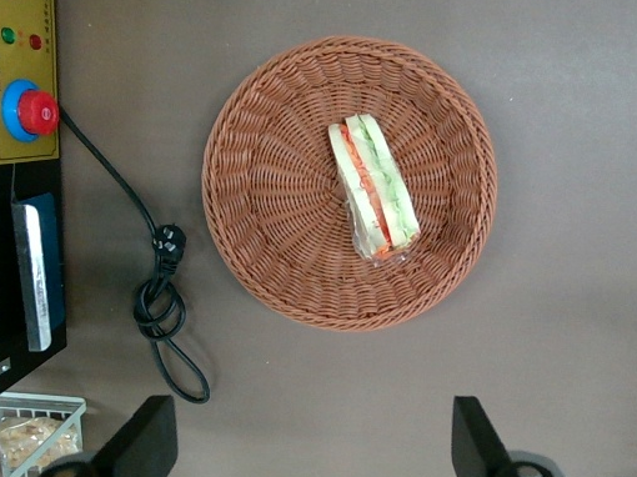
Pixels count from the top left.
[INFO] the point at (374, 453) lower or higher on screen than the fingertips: Lower.
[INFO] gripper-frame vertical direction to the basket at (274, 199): Up.
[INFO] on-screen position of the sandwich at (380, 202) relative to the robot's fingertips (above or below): Above.
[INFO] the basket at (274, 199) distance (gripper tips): 38.6 centimetres.
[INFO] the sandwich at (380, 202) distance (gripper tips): 28.6 centimetres.
